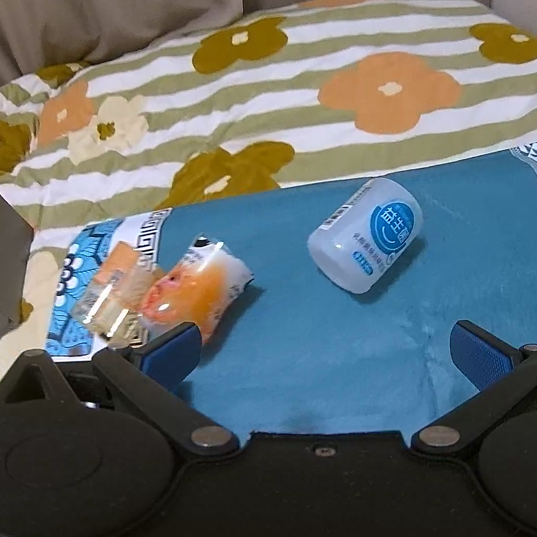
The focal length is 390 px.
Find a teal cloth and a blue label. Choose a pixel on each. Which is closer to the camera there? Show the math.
Teal cloth: pixel (489, 251), depth ≈ 31.1 cm
Blue label: pixel (393, 226), depth ≈ 27.3 cm
Compare the depths: 27.3 < 31.1
Closer: blue label
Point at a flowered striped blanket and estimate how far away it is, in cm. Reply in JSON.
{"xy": [282, 85], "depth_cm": 80.1}
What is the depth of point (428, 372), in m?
0.262
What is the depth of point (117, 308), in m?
0.265
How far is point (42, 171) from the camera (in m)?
0.779
